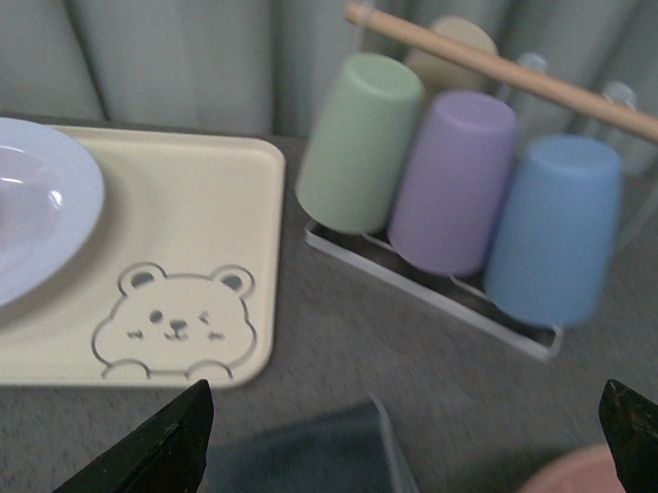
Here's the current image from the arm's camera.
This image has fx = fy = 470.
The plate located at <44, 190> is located 44.9 centimetres from the end effector's fingertips.
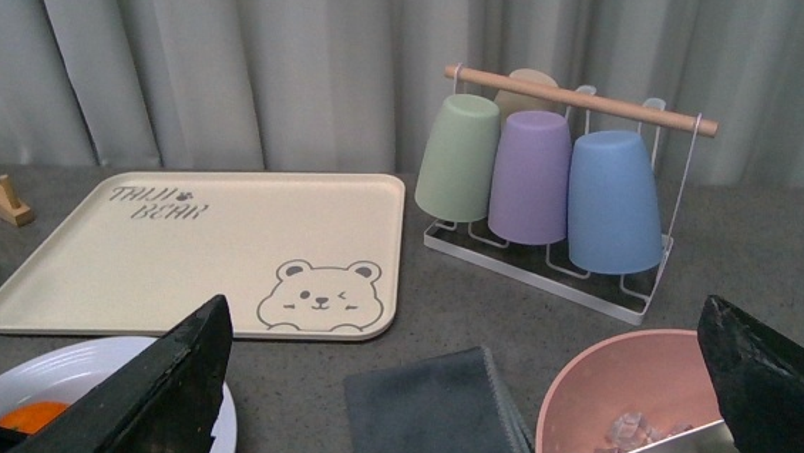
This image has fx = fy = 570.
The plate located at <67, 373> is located 44.4 centimetres from the end effector's fingertips.
